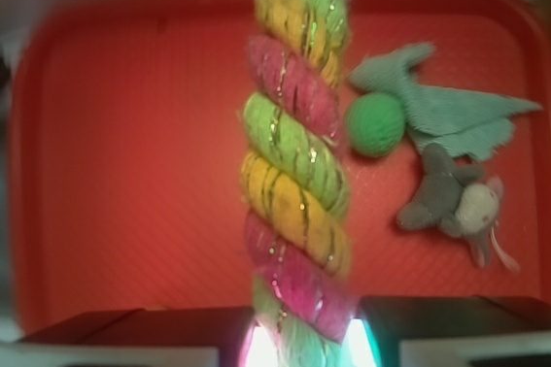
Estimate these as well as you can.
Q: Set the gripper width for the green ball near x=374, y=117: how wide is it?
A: Approx. 3.6 centimetres
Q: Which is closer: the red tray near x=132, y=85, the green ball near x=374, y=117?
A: The green ball
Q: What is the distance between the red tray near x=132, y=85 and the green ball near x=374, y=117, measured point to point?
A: Approx. 18.3 centimetres
